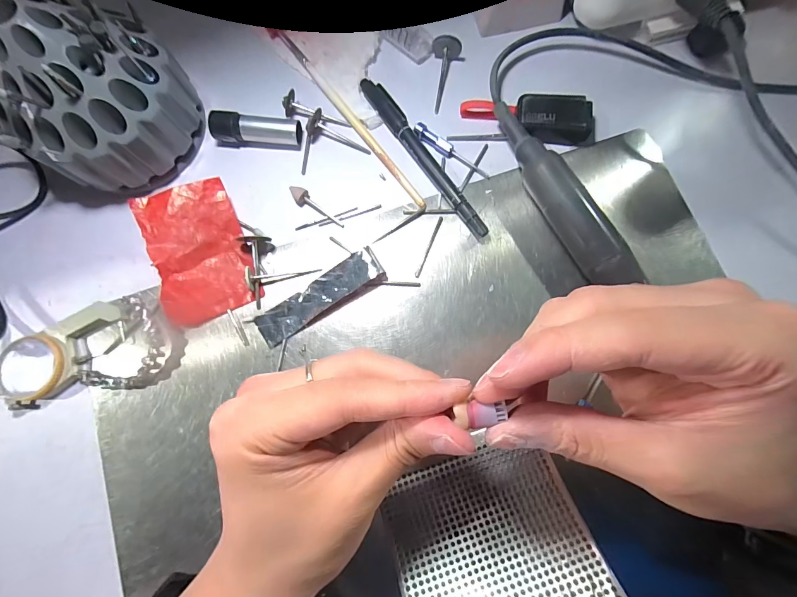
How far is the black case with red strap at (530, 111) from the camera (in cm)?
25.1
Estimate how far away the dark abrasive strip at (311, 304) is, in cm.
23.1
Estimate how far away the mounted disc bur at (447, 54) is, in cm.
26.4
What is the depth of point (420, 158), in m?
0.243
